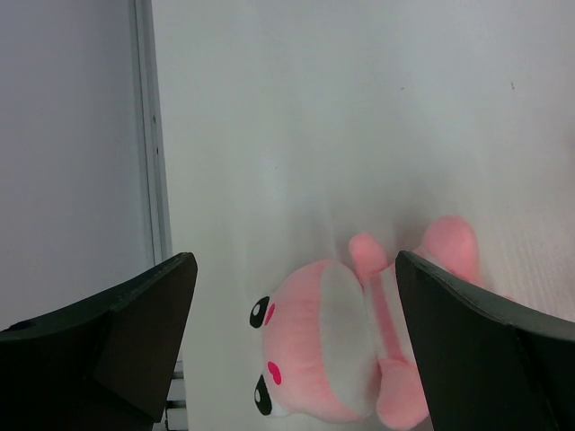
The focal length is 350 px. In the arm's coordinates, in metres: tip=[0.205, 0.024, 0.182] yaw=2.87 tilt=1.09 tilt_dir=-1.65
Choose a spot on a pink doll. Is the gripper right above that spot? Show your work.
Pink doll: pixel (337, 345)
Going straight down, the gripper lands at: (358, 270)
Offset right in the image ~ -0.006 m
Offset up in the image ~ -0.048 m
Image right, in the arm's axes = (cos(yaw), sin(yaw)) = (cos(2.87), sin(2.87)) = (-0.963, 0.268)
Image up, in the arm's axes = (-sin(yaw), cos(yaw)) = (-0.268, -0.963)
Move = offset right * image right + offset up * image up = -0.006 * (-0.963, 0.268) + (-0.048) * (-0.268, -0.963) = (0.019, 0.045) m
Target = tip + move = (0.205, 0.024) + (0.019, 0.045) = (0.224, 0.069) m
Distance to move = sqrt(0.019**2 + 0.045**2) = 0.049 m
Lined up (within 0.02 m)? 0.049 >= 0.02, so no
